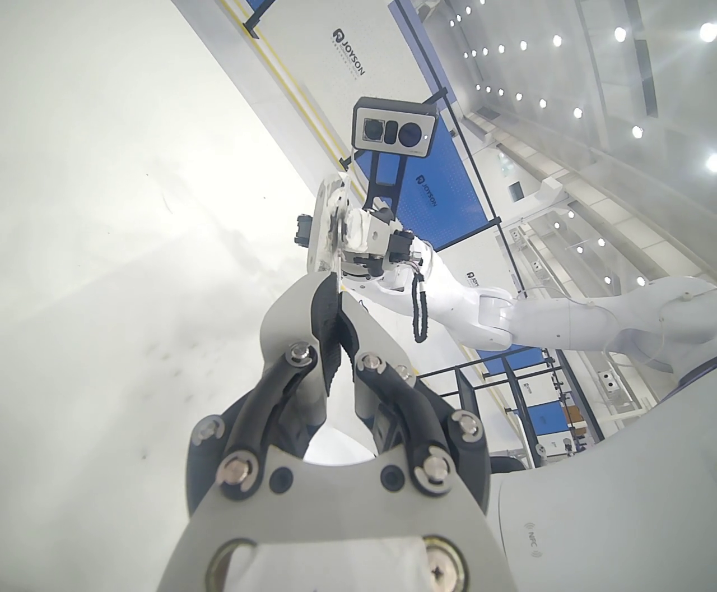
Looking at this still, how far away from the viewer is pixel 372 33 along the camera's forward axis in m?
2.119

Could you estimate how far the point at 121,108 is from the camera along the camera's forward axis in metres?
0.276

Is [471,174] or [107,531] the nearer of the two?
[107,531]

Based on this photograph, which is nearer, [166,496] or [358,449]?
[166,496]

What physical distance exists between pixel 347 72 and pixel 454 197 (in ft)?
5.381

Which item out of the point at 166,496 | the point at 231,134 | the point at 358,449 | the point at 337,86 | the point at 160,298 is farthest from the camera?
the point at 337,86

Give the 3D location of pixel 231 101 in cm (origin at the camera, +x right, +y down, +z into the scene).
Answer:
(-21.1, -35.0, 46.7)

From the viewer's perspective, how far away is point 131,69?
302 mm

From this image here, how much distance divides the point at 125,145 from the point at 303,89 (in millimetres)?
2980

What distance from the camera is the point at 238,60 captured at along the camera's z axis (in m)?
2.057

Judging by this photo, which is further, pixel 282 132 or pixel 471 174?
pixel 471 174

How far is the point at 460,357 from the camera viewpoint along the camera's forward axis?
163.38 inches

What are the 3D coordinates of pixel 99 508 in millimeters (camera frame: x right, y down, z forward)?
(-163, 140, 158)

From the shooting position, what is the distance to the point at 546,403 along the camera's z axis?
4953 mm

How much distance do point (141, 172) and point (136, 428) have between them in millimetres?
254

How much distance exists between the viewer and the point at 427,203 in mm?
3083

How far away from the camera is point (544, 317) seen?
0.435 m

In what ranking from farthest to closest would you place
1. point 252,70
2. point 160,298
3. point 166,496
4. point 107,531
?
point 252,70 → point 160,298 → point 166,496 → point 107,531

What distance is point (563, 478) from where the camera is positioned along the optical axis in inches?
13.61

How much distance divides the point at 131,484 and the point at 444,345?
12.670 feet

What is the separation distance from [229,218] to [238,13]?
121.47 inches

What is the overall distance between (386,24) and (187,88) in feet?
8.547

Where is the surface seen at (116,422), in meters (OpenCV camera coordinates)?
(-0.170, 0.093, 0.185)
